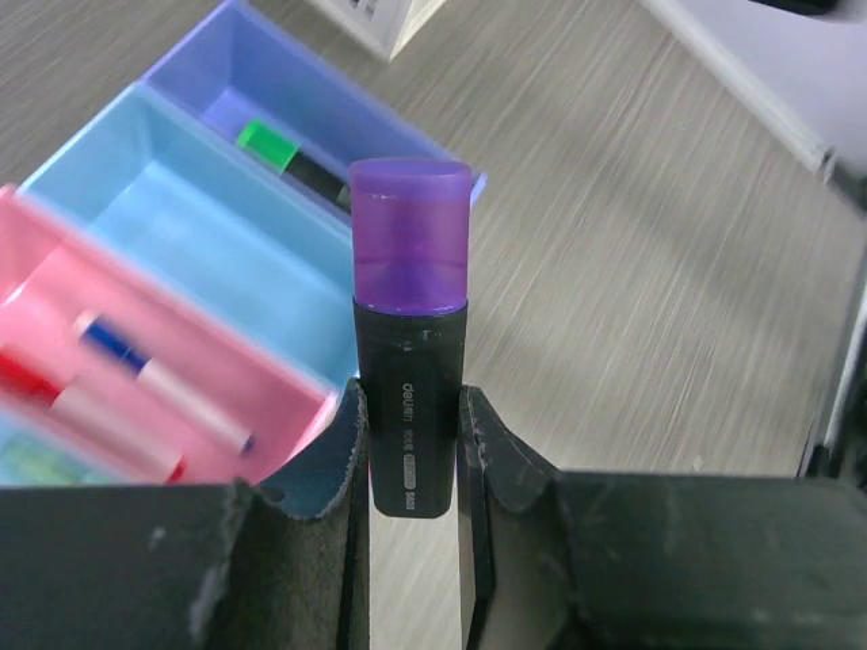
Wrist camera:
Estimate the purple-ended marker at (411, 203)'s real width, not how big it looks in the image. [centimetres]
2.6 cm

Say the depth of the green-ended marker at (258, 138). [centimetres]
31.9 cm

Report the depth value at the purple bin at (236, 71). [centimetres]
31.8 cm

